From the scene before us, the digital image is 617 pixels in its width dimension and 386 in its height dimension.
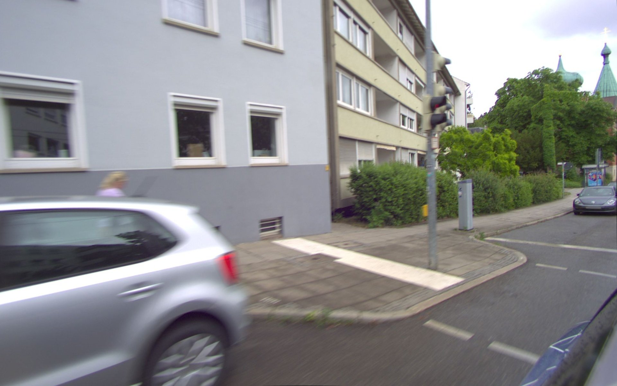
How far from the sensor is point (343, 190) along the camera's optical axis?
42.0ft

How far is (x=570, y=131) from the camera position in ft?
140

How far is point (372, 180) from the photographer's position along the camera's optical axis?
1119cm

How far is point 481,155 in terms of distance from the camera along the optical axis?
24445 millimetres

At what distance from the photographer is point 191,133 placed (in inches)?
466

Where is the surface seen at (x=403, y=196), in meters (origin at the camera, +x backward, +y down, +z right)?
(-11.32, 0.24, 3.51)

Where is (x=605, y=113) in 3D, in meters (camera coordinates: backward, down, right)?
(-41.15, -9.44, 38.91)

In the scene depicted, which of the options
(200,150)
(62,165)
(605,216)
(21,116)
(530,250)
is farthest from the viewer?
(605,216)

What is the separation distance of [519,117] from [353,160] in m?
46.4

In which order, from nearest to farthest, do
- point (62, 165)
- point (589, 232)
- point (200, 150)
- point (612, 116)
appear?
point (62, 165)
point (200, 150)
point (589, 232)
point (612, 116)

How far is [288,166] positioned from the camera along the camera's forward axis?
28.0ft

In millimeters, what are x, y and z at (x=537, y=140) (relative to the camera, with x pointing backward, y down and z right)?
(-40980, -5992, 29924)

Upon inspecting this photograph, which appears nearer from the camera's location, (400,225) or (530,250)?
(530,250)

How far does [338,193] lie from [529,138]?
40.9m

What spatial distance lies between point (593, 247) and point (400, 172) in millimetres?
5564

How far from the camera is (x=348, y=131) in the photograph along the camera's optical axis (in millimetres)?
13342

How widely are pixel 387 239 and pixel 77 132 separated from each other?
746 centimetres

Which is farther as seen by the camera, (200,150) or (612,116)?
(612,116)

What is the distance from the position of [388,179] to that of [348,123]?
3591 millimetres

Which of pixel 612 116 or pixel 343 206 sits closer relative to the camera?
pixel 343 206

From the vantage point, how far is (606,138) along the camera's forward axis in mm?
41916

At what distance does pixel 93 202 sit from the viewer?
2.09 meters

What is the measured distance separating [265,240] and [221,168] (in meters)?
2.08
